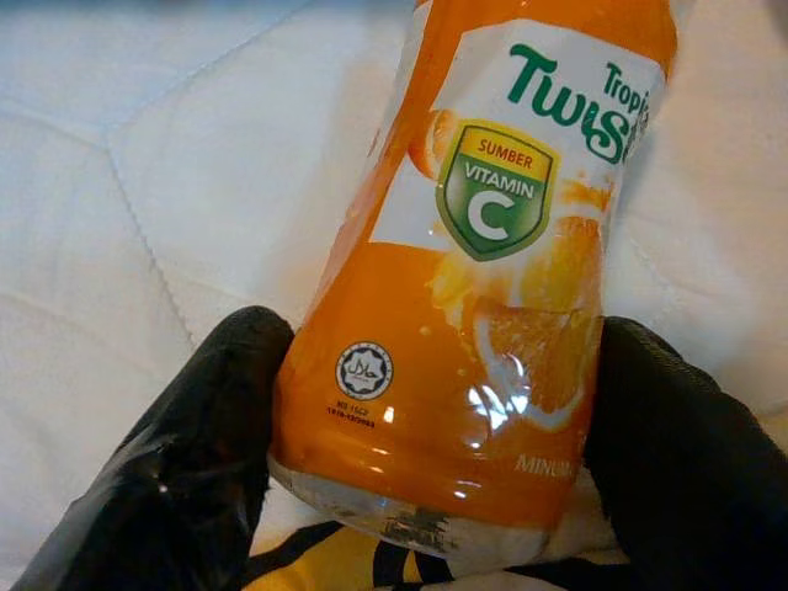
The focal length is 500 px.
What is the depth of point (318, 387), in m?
0.072
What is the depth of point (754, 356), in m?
0.103
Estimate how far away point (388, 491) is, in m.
0.068
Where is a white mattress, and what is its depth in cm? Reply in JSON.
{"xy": [185, 140], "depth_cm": 13.9}
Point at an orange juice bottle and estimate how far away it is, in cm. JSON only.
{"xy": [436, 381], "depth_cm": 7.0}
